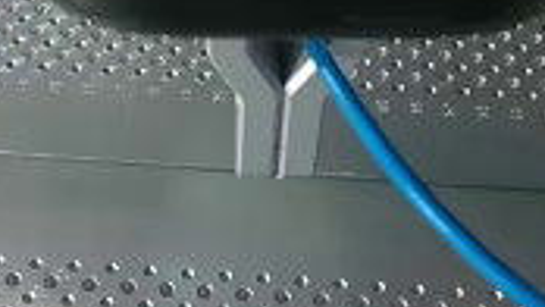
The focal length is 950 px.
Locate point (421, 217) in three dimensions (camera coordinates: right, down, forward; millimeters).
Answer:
(81, 35, 531)

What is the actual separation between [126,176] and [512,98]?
0.238 m

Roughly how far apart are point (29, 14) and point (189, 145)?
0.493 feet

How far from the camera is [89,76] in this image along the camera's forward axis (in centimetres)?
57.6

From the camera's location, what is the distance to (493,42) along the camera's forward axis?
0.619 metres

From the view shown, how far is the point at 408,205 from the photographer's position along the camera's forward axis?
53.5 cm

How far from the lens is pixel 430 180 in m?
0.547

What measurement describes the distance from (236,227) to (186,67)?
0.396ft

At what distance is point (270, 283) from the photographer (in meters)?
0.497

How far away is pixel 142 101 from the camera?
0.566 meters

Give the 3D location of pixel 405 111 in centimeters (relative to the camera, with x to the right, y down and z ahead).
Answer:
(8.0, -2.6, 57.7)

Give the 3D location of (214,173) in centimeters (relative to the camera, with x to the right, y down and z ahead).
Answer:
(-3.3, 1.2, 53.8)

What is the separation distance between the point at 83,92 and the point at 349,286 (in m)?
0.198

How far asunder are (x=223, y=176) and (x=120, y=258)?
7.7cm

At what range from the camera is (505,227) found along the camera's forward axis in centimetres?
53.1

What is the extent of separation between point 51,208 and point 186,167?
0.079m

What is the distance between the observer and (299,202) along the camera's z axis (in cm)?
53.0

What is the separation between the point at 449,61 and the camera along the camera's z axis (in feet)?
1.985
